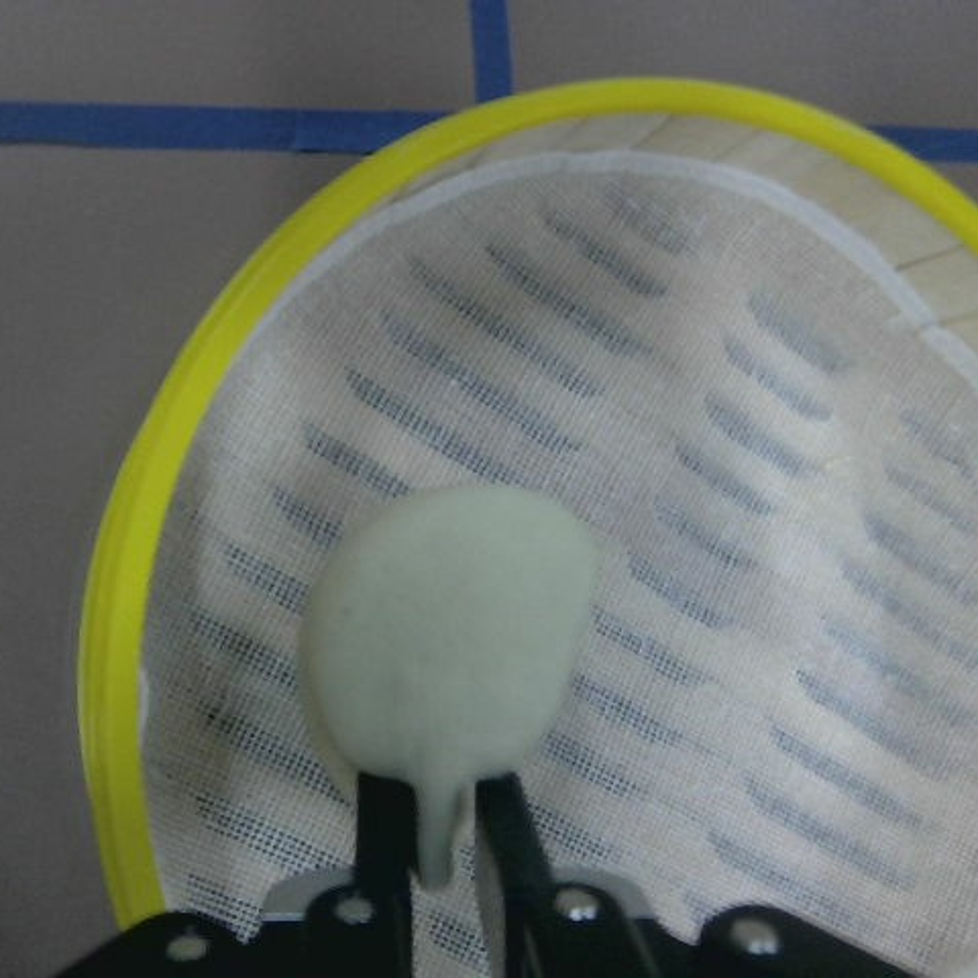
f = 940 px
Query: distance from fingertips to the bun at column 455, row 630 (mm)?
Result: 34 millimeters
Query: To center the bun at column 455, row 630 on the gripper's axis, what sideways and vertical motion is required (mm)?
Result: right 3 millimeters and up 33 millimeters
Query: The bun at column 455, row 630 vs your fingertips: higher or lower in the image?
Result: higher
